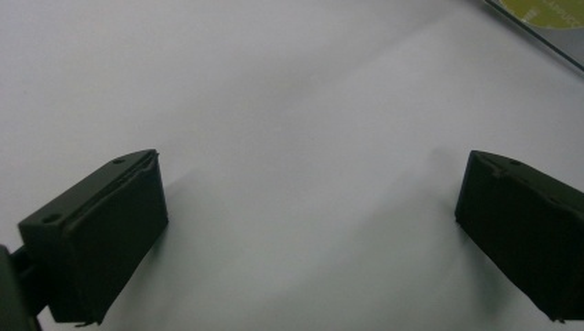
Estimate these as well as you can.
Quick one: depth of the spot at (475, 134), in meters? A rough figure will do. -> It's about 0.11 m away.
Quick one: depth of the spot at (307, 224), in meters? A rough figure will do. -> It's about 0.10 m away.
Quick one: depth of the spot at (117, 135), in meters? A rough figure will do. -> It's about 0.11 m away.
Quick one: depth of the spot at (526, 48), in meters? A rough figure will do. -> It's about 0.13 m away.
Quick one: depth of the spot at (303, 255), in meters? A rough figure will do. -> It's about 0.09 m away.
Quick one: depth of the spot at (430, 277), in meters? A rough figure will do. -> It's about 0.09 m away.
